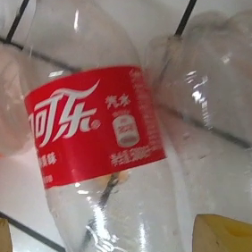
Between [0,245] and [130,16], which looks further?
[130,16]

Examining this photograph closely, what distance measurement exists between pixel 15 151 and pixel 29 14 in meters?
0.094

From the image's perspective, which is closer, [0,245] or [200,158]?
[0,245]

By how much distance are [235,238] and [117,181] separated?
79 millimetres

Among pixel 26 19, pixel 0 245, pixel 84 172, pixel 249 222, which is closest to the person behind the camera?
pixel 0 245

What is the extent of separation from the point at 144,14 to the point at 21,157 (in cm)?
11.6

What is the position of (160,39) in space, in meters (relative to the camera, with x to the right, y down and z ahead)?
(0.020, -0.051, 0.208)

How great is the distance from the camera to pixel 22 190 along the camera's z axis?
0.703ft

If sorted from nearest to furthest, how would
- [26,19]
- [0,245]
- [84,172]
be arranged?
[0,245] < [84,172] < [26,19]

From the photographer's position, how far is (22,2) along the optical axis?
0.222 meters

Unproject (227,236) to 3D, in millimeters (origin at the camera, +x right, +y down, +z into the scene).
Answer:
(21, 23, 79)

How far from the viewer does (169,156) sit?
20.6cm

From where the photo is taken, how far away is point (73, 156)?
15.0 centimetres

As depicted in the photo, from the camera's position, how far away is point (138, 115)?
0.519 ft

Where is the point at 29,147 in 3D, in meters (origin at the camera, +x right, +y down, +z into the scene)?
(-0.055, 0.012, 0.199)

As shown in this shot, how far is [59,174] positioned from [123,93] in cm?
4.5

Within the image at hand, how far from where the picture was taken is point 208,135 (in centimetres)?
20.1

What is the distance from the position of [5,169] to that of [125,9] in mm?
124

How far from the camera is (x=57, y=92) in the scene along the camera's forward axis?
15.2cm

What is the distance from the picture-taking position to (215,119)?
19.6cm

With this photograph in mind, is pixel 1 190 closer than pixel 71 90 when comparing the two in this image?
No

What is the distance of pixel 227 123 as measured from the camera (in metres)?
0.197

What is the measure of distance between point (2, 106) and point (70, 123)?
4.2cm
